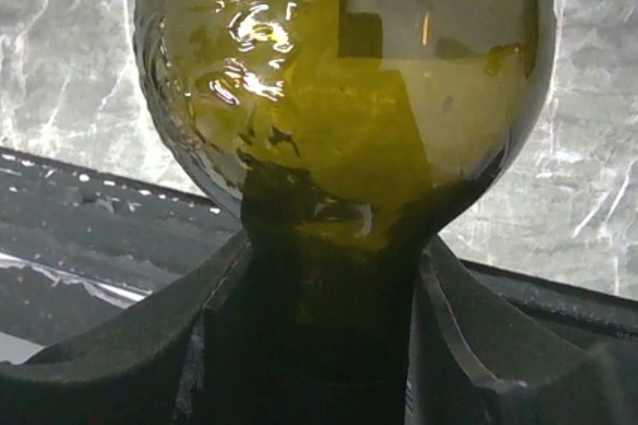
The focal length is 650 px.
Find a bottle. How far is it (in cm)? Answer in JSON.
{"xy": [346, 24], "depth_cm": 8.9}
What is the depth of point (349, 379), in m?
0.108
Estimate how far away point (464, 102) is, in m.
0.094
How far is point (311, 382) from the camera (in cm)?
10.8
